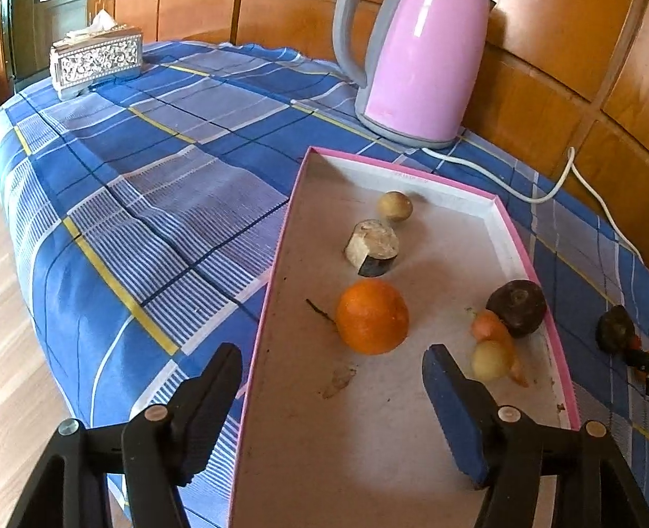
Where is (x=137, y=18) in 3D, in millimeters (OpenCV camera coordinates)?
(-650, -839, 727)

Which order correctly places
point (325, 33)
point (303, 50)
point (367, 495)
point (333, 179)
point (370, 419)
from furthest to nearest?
point (303, 50) > point (325, 33) > point (333, 179) > point (370, 419) > point (367, 495)

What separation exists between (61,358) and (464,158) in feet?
1.565

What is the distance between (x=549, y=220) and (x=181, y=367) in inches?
16.97

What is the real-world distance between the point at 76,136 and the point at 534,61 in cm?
65.0

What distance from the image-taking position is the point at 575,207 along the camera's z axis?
0.389 m

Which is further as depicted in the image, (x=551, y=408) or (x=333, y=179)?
(x=333, y=179)

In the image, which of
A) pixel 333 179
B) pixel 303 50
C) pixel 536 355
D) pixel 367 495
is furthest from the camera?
pixel 303 50

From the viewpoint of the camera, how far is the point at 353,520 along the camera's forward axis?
0.377 ft

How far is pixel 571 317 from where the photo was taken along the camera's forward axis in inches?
9.38

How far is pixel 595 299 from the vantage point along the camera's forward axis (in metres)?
0.266

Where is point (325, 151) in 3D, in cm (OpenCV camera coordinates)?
(0.1, -9.6, 26.5)

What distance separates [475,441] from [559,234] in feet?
1.229

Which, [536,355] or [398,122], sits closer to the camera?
[536,355]

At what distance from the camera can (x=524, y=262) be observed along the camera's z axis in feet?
0.728

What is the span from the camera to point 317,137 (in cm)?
34.4

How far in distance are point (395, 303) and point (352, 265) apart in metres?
0.065

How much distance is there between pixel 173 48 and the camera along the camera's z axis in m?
0.578

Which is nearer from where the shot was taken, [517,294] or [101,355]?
[101,355]

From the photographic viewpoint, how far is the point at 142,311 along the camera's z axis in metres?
0.167

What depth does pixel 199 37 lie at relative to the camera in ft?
2.182

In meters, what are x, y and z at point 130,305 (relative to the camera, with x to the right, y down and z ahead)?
(-0.116, 0.025, 0.167)

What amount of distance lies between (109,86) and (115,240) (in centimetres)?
41.2
